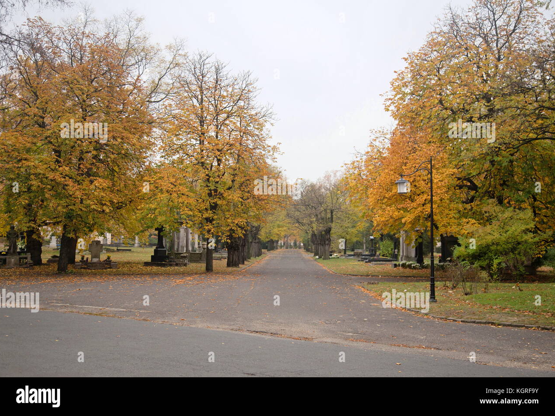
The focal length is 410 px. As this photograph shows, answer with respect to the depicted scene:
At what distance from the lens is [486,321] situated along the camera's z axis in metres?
11.4

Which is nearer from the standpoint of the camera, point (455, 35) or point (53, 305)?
point (53, 305)

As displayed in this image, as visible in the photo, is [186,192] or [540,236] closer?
[540,236]

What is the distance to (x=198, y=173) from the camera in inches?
1088

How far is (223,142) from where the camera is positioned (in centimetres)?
2783

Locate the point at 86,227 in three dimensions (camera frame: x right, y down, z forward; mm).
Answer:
(-11508, 1171, 24744)

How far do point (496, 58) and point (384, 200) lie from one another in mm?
10695

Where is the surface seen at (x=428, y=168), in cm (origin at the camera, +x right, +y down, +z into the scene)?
(854, -224, 2311)

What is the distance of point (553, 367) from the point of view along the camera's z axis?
7.29 m

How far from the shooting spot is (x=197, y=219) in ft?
89.1

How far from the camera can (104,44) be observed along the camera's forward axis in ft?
90.5

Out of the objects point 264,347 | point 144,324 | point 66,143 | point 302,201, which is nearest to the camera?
point 264,347

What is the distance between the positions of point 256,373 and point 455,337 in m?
5.68

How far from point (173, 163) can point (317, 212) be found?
29.9 m

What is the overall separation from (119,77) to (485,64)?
2234 cm

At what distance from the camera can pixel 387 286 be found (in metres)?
20.4

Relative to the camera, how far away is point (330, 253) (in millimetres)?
67066

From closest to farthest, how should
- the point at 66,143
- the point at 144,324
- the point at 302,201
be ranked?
the point at 144,324 → the point at 66,143 → the point at 302,201

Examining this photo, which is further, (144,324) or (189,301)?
(189,301)

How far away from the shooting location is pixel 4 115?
26.5m

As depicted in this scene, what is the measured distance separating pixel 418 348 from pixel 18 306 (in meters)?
11.5

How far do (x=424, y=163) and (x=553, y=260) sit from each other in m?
8.56
